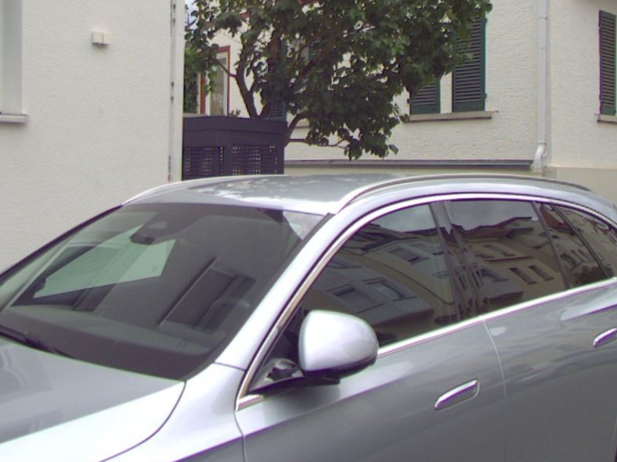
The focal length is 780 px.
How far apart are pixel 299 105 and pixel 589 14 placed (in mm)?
6406

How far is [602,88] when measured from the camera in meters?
12.9

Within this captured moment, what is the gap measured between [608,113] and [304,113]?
653 centimetres

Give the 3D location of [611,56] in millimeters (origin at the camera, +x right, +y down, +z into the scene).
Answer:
(4773, -2728, 13137)

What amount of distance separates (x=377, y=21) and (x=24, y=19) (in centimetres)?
372

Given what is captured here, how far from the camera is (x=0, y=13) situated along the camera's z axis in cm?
530

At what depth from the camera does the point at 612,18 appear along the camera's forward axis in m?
13.0

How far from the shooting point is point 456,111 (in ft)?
41.7

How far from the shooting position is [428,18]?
760cm

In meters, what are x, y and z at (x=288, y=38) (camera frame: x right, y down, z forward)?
(-0.22, -1.90, 7.86)

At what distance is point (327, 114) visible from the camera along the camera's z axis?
847 cm

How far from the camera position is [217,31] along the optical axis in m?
7.47

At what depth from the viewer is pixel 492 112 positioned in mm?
12395

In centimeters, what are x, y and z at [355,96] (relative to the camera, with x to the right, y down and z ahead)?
(45, -132, 798)

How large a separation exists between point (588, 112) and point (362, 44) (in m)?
6.29

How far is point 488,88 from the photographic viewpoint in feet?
40.6
